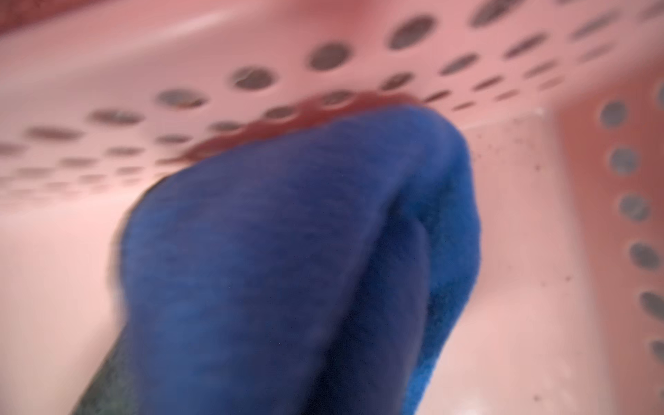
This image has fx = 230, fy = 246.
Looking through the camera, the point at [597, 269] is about 9 cm away.
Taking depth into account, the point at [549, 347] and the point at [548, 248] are 4 cm apart.
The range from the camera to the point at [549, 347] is 9 cm.
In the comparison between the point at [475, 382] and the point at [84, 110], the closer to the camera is the point at [84, 110].
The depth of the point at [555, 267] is 9 cm.
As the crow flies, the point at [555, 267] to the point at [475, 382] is 5 cm.
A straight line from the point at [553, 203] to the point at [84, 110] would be 15 cm long.
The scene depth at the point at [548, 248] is 9 cm.
